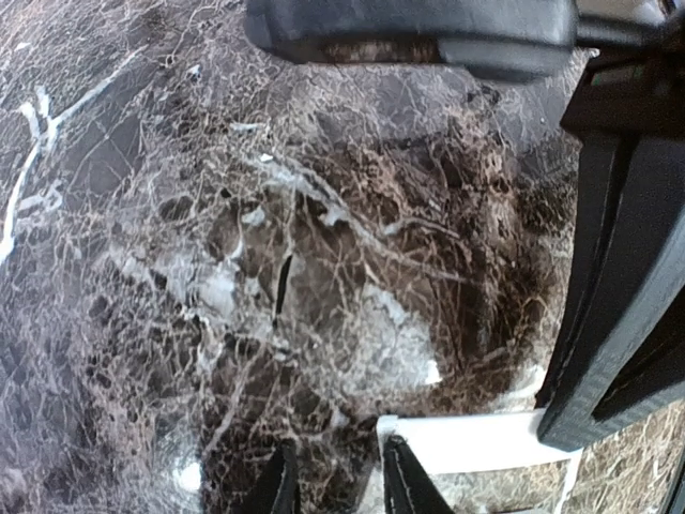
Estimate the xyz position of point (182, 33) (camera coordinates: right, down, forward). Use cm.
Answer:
(-5.7, -8.5, 11.4)

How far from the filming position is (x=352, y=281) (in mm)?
108

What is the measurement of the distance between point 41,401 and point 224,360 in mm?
69

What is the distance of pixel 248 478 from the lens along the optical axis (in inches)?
3.75

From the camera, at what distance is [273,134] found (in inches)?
4.40

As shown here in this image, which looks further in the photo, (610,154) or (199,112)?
(199,112)

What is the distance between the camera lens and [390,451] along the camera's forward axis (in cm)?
8.3

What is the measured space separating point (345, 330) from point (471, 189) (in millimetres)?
64

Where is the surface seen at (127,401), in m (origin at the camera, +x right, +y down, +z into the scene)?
(-0.062, 0.043, 0.094)

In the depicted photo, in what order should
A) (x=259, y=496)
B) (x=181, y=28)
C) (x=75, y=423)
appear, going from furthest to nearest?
(x=181, y=28) → (x=75, y=423) → (x=259, y=496)

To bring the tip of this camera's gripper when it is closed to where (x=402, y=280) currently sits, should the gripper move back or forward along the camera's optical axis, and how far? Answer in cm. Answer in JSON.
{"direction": "forward", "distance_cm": 1.8}

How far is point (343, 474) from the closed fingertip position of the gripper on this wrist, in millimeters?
14

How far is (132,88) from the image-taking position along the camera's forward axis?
10.8 centimetres

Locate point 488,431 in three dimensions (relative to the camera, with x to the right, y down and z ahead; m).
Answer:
(0.041, 0.045, 0.083)

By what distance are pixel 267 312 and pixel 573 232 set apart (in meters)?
0.117

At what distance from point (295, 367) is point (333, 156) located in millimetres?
65

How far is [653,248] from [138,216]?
0.422ft

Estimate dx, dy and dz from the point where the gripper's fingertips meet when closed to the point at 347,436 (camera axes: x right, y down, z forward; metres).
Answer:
(0.002, -0.001, 0.009)

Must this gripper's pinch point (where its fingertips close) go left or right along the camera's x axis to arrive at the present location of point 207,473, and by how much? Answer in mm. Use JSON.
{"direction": "left", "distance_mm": 41}

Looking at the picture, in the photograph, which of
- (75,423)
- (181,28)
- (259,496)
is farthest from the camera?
(181,28)

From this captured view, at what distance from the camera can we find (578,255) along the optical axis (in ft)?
0.247

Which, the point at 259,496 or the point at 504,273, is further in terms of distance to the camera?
the point at 504,273

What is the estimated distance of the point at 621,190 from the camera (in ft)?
0.201

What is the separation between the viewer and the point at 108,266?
9.9 cm

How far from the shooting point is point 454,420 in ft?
0.284

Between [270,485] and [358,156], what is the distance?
0.096 meters
